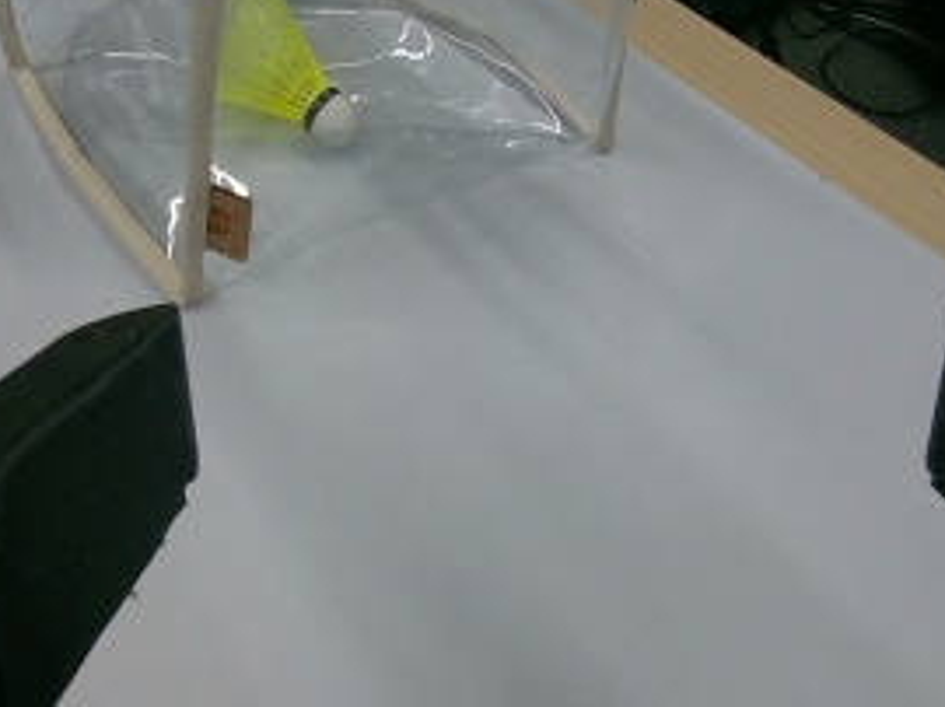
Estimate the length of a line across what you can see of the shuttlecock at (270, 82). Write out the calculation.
Actual size ~ 4.5 cm
Edges: (236, 104), (312, 56)
Size in the image = sqrt((312 - 236)**2 + (104 - 56)**2) = 90 px
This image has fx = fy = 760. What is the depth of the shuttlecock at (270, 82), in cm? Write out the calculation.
Distance from the camera = focal length * actual size / size in the image = 760 * 4.5 / 90 = 38.0 cm
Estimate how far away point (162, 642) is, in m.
0.236
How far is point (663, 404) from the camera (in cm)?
30.6
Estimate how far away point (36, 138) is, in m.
0.377
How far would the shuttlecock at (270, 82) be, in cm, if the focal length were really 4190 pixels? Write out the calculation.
Distance from the camera = focal length * actual size / size in the image = 4190 * 4.5 / 90 = 209.5 cm
